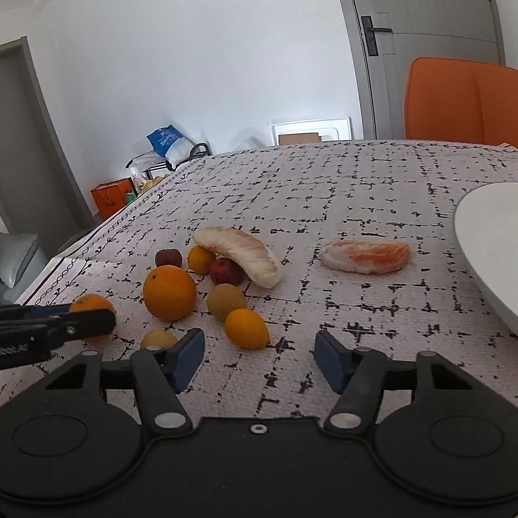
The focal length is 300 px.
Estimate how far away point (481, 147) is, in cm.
35.4
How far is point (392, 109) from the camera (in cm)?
133.6
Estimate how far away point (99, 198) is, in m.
2.312
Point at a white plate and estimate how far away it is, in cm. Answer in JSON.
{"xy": [511, 228], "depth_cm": 18.0}
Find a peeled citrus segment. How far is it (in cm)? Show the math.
Location: (362, 257)
Edge pixels: (364, 274), (365, 239)
Size in pixels = √((365 - 364)² + (274 - 239)²) = 35 px
Real size ≈ 2.5 cm
Distance = focal length · real size / size in pixels = 300 · 2.5 / 35 = 21.4 cm
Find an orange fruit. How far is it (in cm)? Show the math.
Location: (169, 290)
Edge pixels: (169, 265), (169, 320)
Size in pixels = 320 - 265 = 55 px
Real size ≈ 4.0 cm
Distance = focal length · real size / size in pixels = 300 · 4.0 / 55 = 21.8 cm
